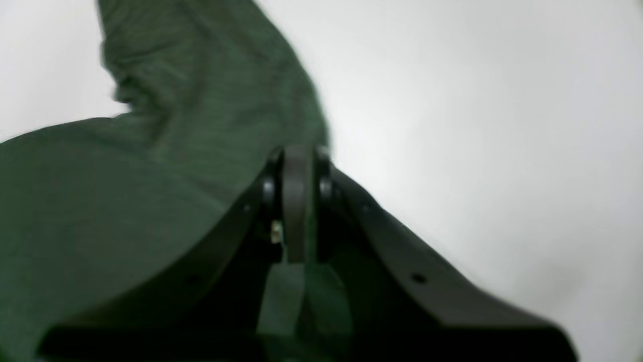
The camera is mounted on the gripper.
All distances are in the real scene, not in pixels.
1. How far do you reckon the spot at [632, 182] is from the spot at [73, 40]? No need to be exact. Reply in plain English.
Going straight from the spot at [632, 182] to the spot at [73, 40] covers 39 cm.
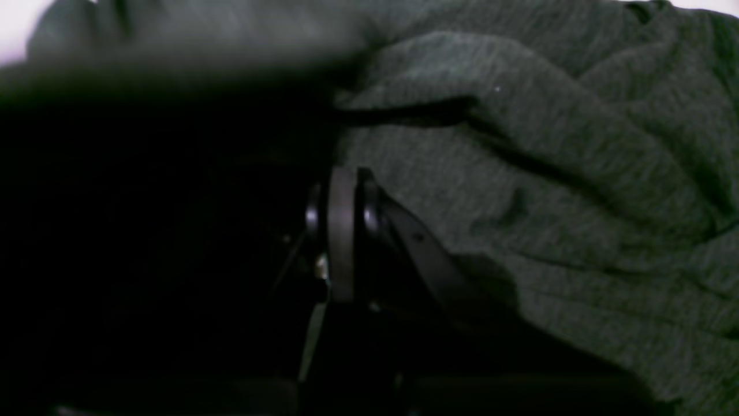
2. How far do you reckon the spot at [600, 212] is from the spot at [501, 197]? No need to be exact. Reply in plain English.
Going straight from the spot at [600, 212] to the spot at [501, 197] covers 3 cm.
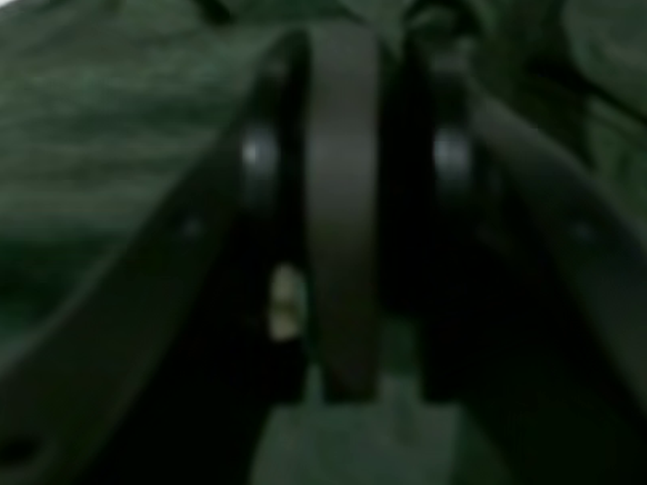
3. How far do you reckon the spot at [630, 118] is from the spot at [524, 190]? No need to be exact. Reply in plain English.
Going straight from the spot at [630, 118] to the spot at [524, 190] covers 8 cm.
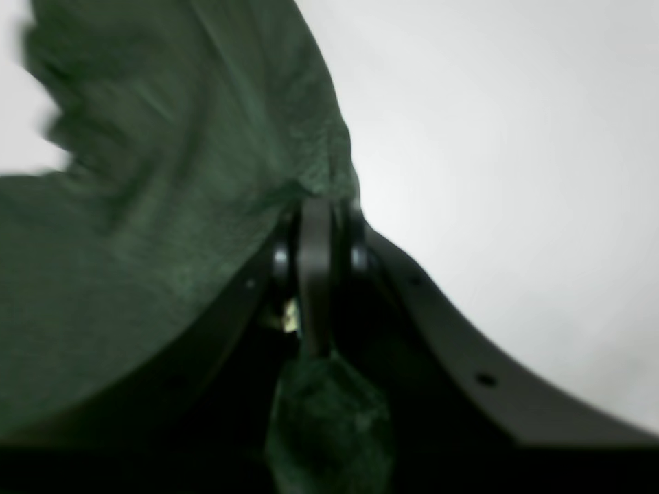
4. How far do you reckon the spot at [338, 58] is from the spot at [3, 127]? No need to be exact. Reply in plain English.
Going straight from the spot at [338, 58] to the spot at [3, 127] covers 14 cm.
